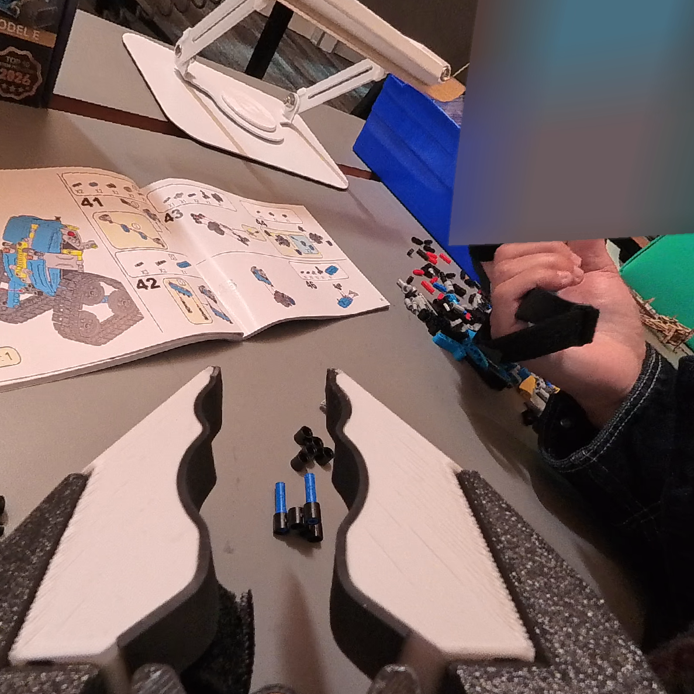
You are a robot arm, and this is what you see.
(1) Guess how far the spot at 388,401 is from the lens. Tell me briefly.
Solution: Roughly 13.0 inches.
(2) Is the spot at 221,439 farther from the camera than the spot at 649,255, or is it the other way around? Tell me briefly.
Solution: The spot at 649,255 is more distant.
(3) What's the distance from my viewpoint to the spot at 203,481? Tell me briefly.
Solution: It's roughly 3.9 inches from the lens.
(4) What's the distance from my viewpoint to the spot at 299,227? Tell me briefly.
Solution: I'd say 16.6 inches.
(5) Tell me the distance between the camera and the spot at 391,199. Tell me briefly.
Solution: I'd estimate 25.5 inches.
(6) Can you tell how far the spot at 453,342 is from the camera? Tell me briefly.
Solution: Approximately 17.5 inches.
